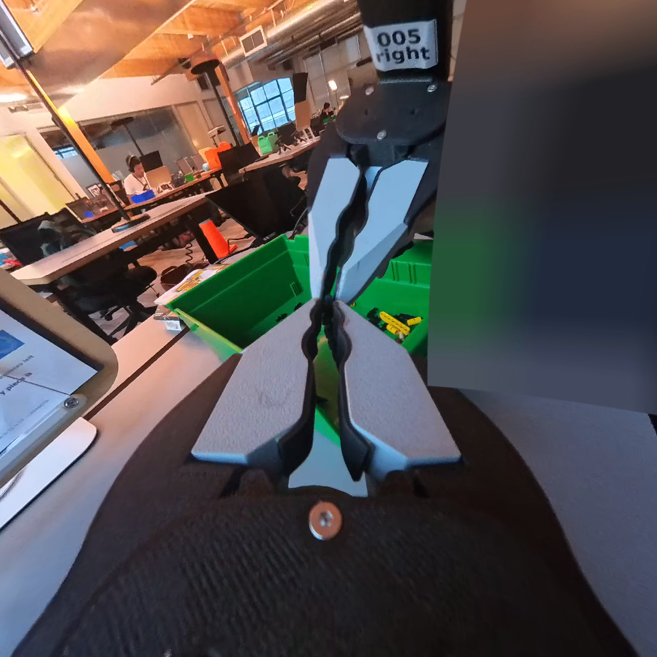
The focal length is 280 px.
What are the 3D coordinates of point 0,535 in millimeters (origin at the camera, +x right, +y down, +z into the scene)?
(-329, 207, 276)

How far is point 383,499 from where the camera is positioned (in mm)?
53

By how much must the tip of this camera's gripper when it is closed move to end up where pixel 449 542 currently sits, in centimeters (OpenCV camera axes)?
(2.1, 5.1, -10.5)

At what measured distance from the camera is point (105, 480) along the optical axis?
294 mm

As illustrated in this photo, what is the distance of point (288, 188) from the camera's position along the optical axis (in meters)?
0.982

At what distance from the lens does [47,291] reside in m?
1.492

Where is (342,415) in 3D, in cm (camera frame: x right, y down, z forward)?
(0.4, 2.4, 7.5)

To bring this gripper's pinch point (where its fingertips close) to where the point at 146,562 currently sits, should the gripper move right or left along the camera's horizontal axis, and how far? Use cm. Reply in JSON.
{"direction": "left", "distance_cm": 2.9}

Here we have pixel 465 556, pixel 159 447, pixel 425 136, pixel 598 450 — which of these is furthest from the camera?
pixel 598 450

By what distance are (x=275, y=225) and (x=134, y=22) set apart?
5307 mm

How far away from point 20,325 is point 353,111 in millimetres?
398

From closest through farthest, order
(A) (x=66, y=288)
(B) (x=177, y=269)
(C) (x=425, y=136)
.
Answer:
(C) (x=425, y=136)
(A) (x=66, y=288)
(B) (x=177, y=269)

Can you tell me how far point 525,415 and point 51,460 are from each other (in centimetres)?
51.6

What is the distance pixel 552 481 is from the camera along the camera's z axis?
0.186 m

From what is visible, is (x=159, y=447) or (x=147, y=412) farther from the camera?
(x=147, y=412)

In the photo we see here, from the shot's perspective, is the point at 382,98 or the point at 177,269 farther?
the point at 177,269

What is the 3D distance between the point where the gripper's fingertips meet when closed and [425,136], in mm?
112

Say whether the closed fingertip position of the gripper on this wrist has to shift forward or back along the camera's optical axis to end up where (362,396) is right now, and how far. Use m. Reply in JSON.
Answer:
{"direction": "back", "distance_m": 0.072}

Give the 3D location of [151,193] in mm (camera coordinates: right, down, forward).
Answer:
(-2652, -2016, 4127)

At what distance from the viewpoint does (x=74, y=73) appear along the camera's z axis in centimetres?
433.1

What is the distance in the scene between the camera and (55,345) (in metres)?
0.312

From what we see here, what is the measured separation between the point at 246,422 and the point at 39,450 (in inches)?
13.75

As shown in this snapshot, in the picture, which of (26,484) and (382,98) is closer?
(382,98)

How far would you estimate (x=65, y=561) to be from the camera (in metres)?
0.237

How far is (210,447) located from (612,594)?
0.220 meters

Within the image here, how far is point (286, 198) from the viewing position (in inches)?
36.91

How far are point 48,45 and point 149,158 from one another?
95.84 inches
